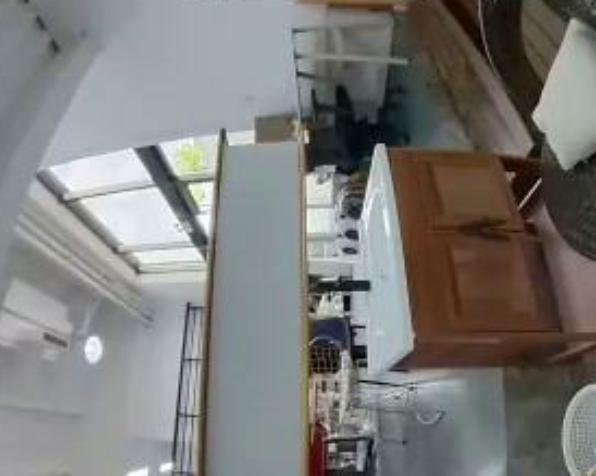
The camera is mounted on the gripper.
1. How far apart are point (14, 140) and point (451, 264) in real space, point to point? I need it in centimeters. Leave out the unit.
260.2
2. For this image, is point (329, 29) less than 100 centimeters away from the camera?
no
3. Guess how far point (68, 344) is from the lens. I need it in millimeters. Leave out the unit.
5017
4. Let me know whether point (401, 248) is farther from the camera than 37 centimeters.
yes
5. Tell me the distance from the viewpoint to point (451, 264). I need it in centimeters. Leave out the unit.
83.9
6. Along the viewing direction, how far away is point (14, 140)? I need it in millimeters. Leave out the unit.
1808
